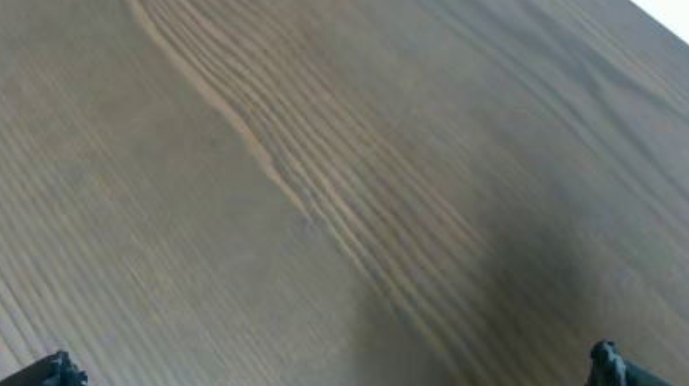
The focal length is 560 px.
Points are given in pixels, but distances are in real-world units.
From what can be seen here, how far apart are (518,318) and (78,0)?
0.374 m

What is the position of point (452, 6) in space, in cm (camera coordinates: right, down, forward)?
(8.7, -15.1, 45.1)

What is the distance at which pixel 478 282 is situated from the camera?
34.3 centimetres

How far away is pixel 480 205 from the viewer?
0.368 meters

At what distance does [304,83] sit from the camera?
0.395 meters

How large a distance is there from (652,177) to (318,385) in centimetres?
27.7

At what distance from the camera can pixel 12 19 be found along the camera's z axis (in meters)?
0.387

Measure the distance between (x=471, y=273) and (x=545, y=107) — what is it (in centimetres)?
15.1

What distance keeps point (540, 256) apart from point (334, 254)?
0.435 feet

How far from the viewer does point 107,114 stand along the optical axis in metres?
0.362

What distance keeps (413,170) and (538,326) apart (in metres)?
0.125

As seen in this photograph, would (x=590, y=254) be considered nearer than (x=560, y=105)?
Yes

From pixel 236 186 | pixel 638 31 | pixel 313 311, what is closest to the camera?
pixel 313 311

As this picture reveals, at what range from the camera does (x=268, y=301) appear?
32.0 centimetres

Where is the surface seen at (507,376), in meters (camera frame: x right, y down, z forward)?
(0.093, 0.105, 0.318)

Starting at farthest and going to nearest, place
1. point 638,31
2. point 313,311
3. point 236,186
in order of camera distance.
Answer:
point 638,31
point 236,186
point 313,311

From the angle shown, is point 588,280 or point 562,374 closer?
point 562,374

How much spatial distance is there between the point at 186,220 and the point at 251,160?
2.26 inches

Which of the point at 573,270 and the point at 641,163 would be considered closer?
the point at 573,270

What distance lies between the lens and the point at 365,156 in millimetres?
374

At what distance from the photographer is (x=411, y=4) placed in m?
0.445

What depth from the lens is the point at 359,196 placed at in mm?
359

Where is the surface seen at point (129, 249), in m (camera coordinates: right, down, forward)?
(-0.125, 0.033, 0.323)
